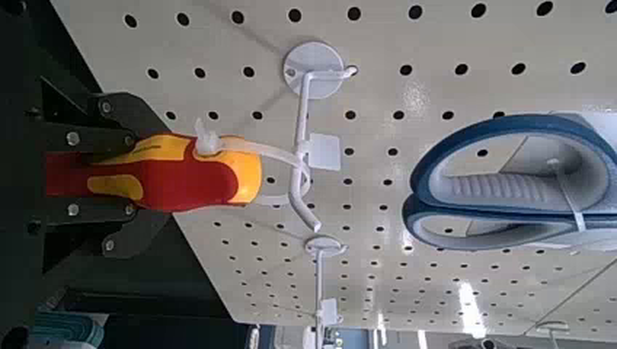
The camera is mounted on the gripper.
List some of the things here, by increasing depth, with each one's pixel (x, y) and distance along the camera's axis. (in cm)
- white metal hook: [320, 247]; 29.3 cm
- white metal hook: [549, 327]; 38.8 cm

